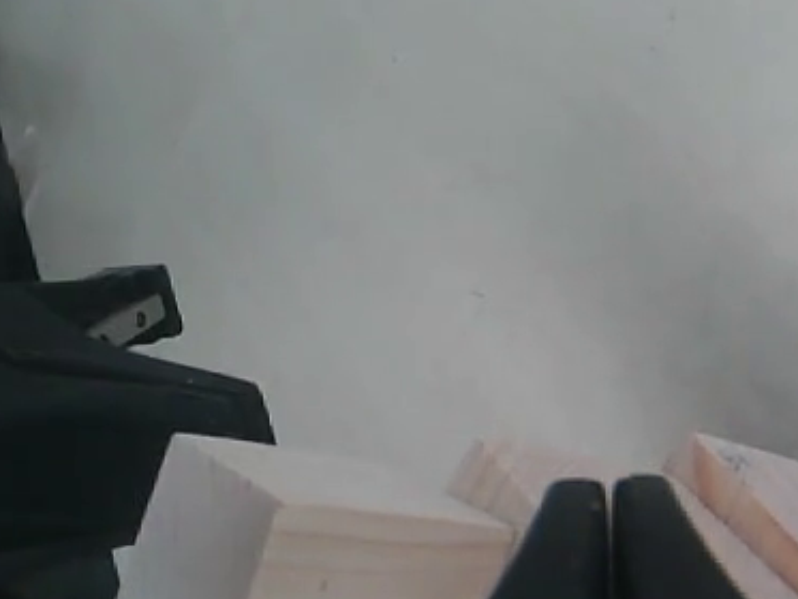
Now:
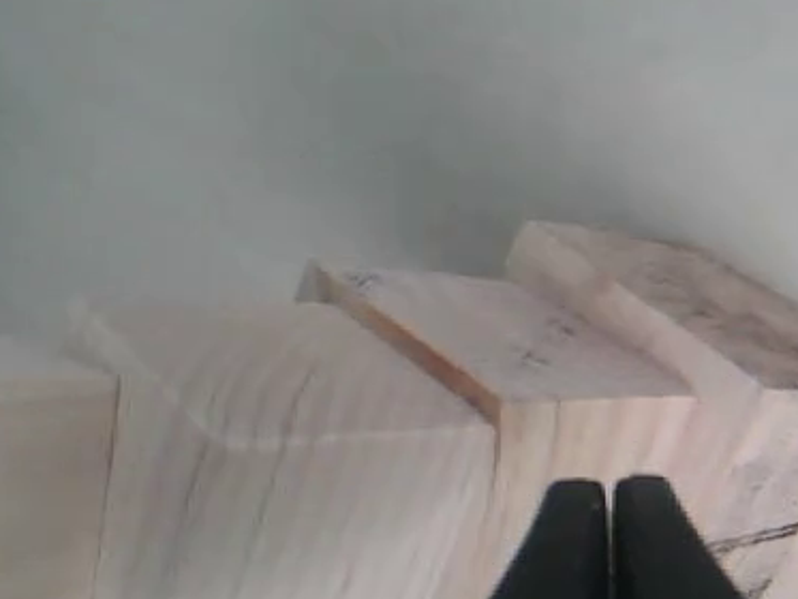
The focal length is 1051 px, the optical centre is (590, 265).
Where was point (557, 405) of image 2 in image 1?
out of view
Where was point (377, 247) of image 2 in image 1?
[640, 371]
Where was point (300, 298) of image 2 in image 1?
[669, 466]
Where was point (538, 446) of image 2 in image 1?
out of view
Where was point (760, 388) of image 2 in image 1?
out of view
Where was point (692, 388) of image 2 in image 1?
out of view
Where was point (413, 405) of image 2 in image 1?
out of view
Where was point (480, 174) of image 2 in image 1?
[767, 326]
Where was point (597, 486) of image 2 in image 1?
on the gripper
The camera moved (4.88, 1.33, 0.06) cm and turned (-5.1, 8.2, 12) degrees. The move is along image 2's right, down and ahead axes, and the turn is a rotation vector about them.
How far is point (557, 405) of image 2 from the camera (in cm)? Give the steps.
In image 1: out of view, so can't triangulate
Estimated depth ~ 18.2 cm
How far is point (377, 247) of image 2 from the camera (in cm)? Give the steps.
In image 1: (640, 371)
Lens distortion: small
Without the rotation = (640, 371) rotated by (5.1, -8.2, -12) degrees = (502, 281)
Parallax in x = 502 - 377 = 125 px
Pixels from centre = 502 - 590 = -88 px
Depth = (focal length * move right - pixels from centre * move ahead) / parallax = (1051 * 4.88 - (-88) * 0.06) / 125 = (5128.88 - (-5.28)) / 125 = 5134.16 / 125 = 41.1 cm
